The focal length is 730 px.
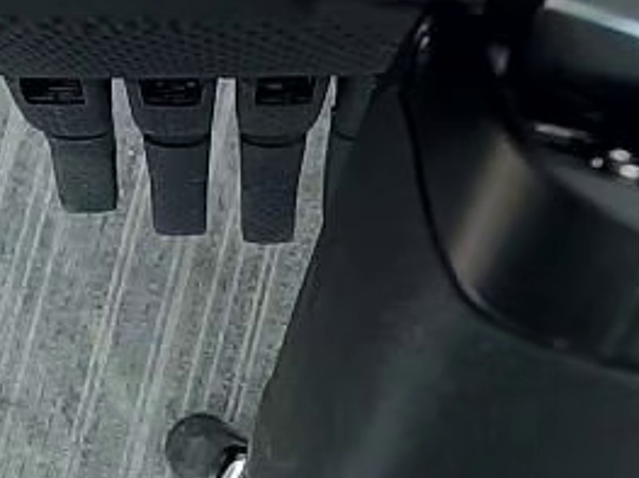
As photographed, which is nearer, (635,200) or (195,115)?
(635,200)

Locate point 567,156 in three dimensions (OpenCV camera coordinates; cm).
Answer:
(1.9, -0.7, 5.9)

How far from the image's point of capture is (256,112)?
13.1 centimetres

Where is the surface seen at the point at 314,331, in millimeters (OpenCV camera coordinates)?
(-1, 10, 79)

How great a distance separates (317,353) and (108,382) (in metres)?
0.547

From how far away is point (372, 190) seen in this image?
0.230 ft

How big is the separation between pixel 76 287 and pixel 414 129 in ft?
1.832

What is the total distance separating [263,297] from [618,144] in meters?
0.552

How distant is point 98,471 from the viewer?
0.587 m

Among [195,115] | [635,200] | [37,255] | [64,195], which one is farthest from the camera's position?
[37,255]

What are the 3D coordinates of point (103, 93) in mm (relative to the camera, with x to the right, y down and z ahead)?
(-38, -26, 126)

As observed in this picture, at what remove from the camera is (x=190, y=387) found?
23.56 inches

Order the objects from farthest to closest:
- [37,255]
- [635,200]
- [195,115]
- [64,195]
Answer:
[37,255] > [64,195] > [195,115] > [635,200]

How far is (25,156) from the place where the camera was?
0.575 meters

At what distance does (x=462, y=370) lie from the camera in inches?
2.61

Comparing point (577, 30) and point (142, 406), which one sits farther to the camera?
point (142, 406)

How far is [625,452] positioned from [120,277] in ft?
1.817

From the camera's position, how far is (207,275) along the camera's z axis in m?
0.601

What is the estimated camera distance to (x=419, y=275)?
66mm

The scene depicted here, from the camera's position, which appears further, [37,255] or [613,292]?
[37,255]

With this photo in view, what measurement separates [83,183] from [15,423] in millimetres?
485

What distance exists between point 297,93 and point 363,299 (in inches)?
2.33

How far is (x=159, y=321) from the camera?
23.37 inches
